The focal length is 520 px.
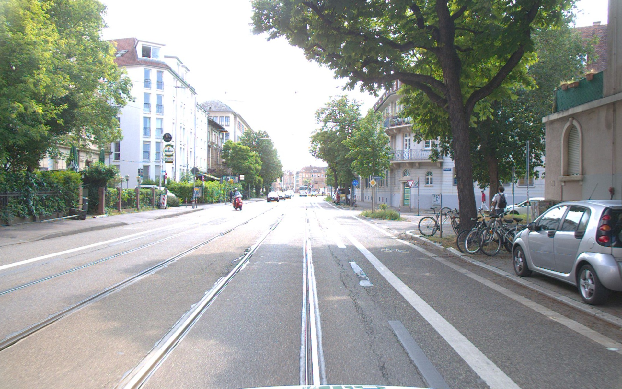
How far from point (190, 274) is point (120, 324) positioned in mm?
3516

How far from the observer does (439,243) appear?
15939mm

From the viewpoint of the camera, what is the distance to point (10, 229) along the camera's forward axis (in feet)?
60.4

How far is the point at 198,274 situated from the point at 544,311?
19.0 ft

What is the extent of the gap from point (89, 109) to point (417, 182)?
3078 cm

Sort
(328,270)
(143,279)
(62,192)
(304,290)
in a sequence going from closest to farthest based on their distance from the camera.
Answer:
(304,290) → (143,279) → (328,270) → (62,192)

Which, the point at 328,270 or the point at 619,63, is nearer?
the point at 328,270

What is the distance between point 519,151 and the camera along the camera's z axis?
97.8 ft

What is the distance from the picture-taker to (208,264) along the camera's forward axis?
10.9m

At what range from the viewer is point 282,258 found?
1199cm

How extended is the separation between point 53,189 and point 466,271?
19.7 m

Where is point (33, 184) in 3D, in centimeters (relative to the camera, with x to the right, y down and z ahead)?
(-1179, -26, 2181)

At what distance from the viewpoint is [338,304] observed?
7229mm

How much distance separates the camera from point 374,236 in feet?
62.4

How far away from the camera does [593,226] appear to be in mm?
7751

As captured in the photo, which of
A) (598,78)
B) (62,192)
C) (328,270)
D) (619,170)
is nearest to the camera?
(328,270)

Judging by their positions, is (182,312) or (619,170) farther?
(619,170)

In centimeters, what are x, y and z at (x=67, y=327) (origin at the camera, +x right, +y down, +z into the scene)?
(-275, 143, 579)

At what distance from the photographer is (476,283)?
371 inches

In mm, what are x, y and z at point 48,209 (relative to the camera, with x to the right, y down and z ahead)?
(-11581, 737, 22602)

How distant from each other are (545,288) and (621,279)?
5.29ft

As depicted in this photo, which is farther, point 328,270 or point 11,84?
point 11,84

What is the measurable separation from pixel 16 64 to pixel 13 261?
348 inches
